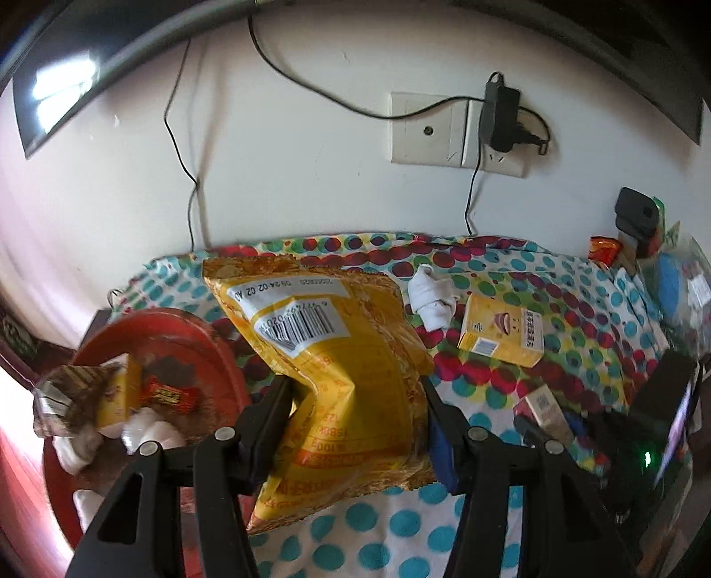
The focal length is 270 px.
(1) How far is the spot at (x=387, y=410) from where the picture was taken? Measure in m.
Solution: Its depth is about 0.084 m.
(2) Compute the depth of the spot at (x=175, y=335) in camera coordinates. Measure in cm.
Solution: 27.2 cm or so.
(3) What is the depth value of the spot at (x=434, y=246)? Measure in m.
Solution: It's roughly 0.353 m from the lens.
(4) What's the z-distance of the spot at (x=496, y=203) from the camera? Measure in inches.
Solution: Maybe 12.1 in.
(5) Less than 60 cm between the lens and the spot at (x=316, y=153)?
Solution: Yes.
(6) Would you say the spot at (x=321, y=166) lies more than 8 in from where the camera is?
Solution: Yes.
